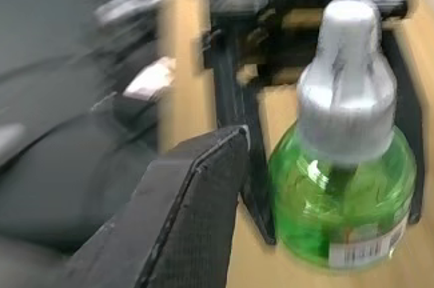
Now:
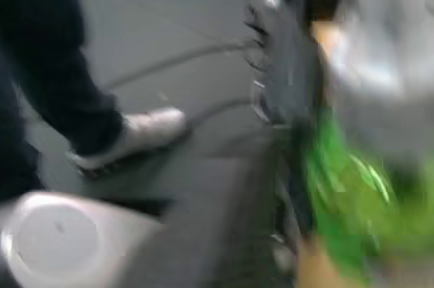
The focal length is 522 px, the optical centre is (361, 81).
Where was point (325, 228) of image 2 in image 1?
moved
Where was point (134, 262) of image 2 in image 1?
on the gripper
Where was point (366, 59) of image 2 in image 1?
moved
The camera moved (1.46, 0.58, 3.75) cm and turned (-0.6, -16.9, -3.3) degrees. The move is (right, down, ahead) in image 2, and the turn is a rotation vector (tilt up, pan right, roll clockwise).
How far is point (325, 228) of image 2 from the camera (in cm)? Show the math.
Match in image 1: it moved, so can't triangulate
Depth by eye ≈ 11.3 cm
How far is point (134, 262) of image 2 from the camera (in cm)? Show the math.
Match in image 1: it moves with the camera, so can't triangulate
Depth by eye ≈ 6.3 cm
